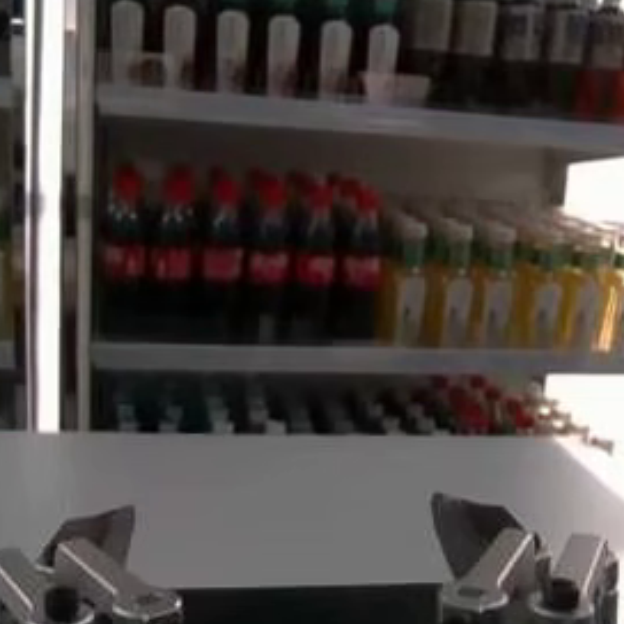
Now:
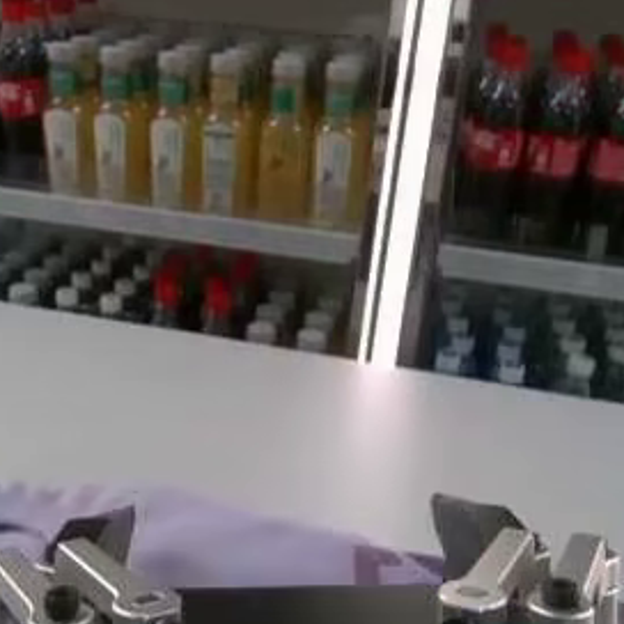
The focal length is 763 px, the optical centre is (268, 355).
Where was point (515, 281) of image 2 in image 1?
[157, 366]
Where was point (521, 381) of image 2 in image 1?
hidden
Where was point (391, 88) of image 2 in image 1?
[20, 216]
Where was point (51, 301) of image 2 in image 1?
out of view
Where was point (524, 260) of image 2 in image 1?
[161, 348]
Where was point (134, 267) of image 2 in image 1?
out of view
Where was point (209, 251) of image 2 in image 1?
out of view
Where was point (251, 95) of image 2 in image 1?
out of view
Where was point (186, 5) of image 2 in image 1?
out of view
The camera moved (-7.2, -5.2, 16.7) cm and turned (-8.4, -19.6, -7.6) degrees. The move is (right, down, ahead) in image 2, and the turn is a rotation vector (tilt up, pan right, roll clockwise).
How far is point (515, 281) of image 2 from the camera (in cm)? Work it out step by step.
In image 1: (157, 366)
Lens distortion: small
Without the rotation = (157, 366) rotated by (8.4, 19.6, 7.6) degrees = (428, 255)
Disparity in x = 428 − 515 = -87 px
Pixels from centre = 428 − 268 = 160 px
Depth = (focal length × move right − pixels from centre × move ahead) ÷ disparity = (763 × (-7.2) − 160 × 16.7) ÷ (-87) = (-5493.6 − 2672) ÷ (-87) = -8165.6 ÷ (-87) = 93.9 cm
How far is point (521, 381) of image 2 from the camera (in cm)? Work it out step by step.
In image 1: hidden, so can't triangulate
Depth by eye ≈ 101.6 cm
